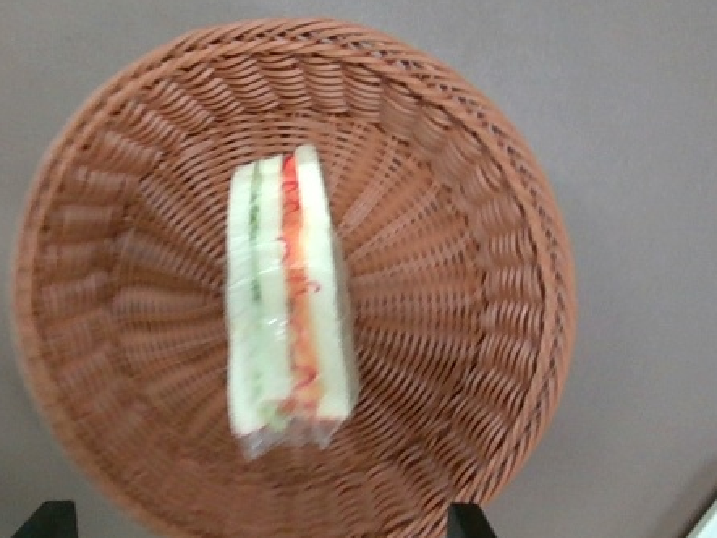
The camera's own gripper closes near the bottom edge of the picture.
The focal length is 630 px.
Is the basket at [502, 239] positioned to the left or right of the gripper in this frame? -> right
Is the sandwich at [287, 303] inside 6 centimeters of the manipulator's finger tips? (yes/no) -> no
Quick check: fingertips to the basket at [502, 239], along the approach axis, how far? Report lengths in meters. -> 0.176
